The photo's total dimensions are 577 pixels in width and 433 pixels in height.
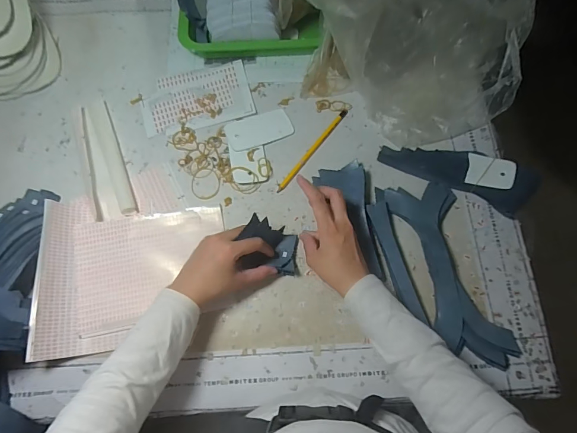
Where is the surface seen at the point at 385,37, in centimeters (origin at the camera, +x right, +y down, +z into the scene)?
(14.5, -26.7, 53.4)

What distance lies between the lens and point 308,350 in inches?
18.25

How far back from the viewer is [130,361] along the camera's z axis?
14.21 inches

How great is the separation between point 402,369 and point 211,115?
45.3 cm

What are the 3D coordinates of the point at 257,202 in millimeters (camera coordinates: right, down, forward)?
(-46, -21, 535)

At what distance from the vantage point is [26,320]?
0.418 meters

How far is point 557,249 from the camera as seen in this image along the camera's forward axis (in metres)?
1.426

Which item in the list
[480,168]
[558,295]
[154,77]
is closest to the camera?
[480,168]

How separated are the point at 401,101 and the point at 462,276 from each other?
28.9 centimetres

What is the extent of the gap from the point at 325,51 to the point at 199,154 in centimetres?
26.0

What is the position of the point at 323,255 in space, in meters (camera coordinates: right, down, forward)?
(0.041, 0.046, 0.422)

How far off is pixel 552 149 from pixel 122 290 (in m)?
1.886

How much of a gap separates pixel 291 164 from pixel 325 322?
238mm

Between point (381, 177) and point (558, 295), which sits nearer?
point (381, 177)

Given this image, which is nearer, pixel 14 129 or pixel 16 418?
pixel 16 418

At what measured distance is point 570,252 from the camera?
54.60 inches

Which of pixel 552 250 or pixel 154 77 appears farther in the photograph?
pixel 552 250

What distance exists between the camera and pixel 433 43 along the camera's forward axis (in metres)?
0.567

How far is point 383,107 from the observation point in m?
0.569

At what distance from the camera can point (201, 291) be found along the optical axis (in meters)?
0.421

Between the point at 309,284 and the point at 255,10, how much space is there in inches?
16.50

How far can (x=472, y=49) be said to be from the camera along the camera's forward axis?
58.2cm

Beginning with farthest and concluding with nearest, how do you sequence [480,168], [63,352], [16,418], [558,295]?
[558,295]
[480,168]
[63,352]
[16,418]
